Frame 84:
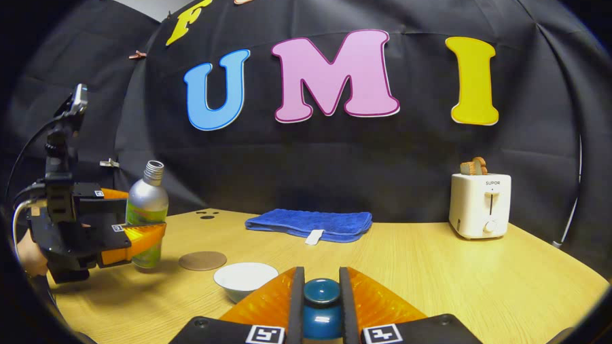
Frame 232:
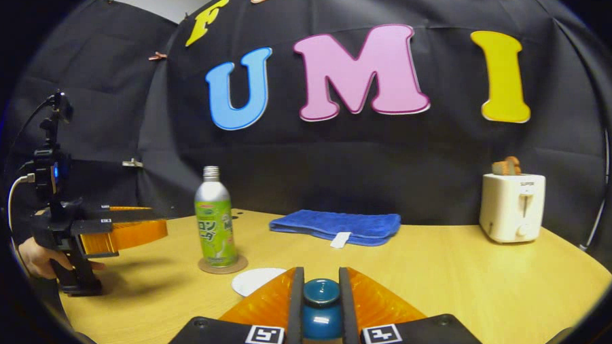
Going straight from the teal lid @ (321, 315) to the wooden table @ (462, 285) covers 10.2 inches.
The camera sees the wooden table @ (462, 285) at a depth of 8.1 inches.
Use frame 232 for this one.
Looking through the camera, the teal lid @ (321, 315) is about 3.5 inches away.
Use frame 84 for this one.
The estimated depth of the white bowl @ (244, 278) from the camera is 9.6 inches.
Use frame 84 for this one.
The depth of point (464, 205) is 14.8 inches.
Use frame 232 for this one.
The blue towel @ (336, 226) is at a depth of 21.9 inches.
